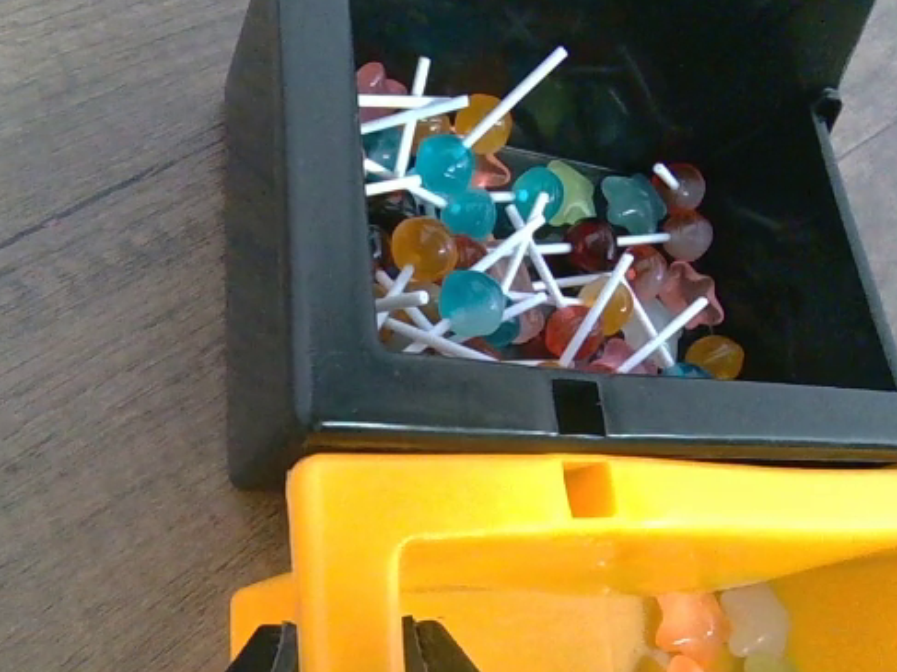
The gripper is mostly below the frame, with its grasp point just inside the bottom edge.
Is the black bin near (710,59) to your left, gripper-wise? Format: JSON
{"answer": false}

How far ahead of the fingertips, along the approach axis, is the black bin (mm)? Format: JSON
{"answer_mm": 123}

